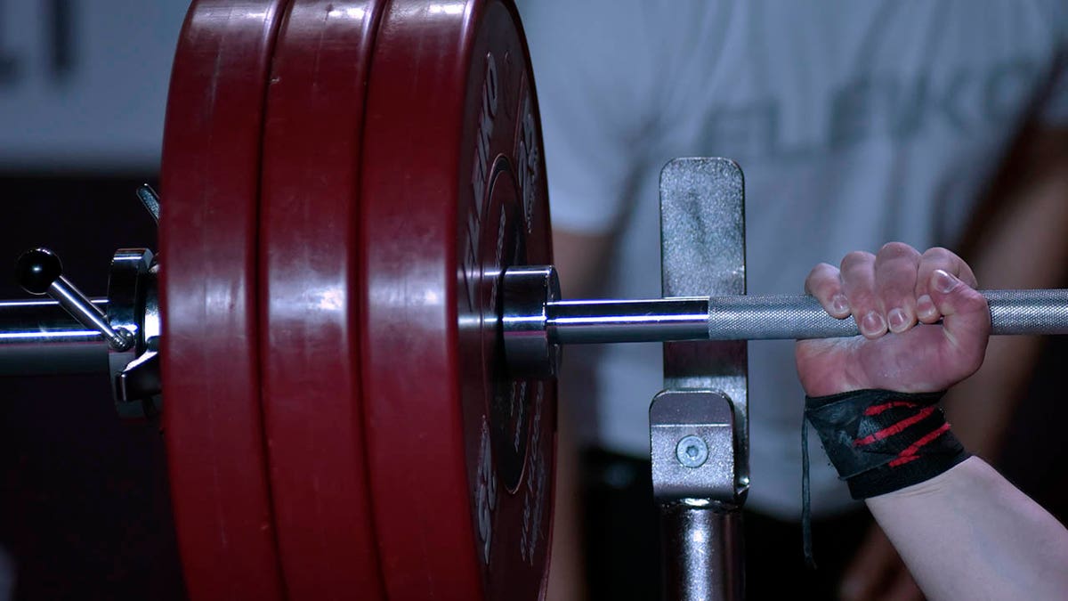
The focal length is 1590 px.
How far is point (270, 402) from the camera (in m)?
0.86
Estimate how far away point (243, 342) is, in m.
0.86
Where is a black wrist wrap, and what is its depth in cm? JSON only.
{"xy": [877, 442], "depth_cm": 101.1}
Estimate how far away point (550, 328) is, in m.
0.98
